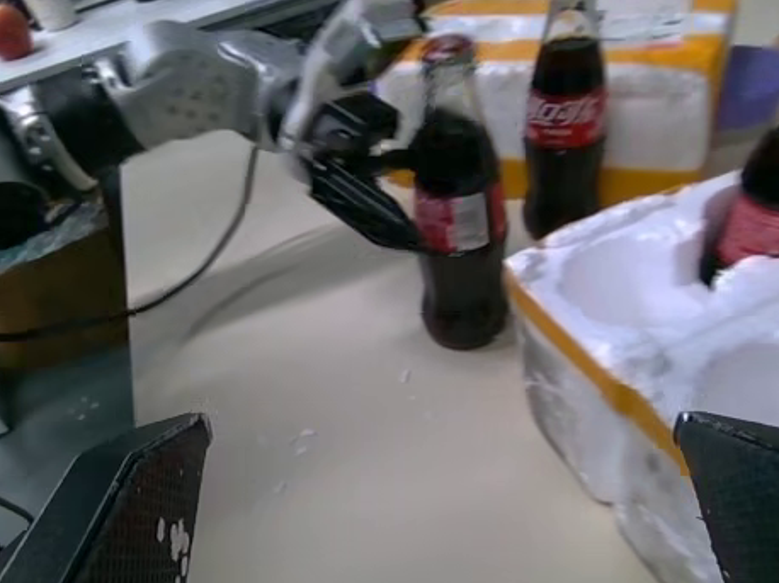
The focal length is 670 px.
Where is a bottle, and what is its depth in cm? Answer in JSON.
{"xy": [567, 97], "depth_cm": 40.5}
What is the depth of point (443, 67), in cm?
33.5
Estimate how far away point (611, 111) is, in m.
0.461
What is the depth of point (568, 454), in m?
0.332
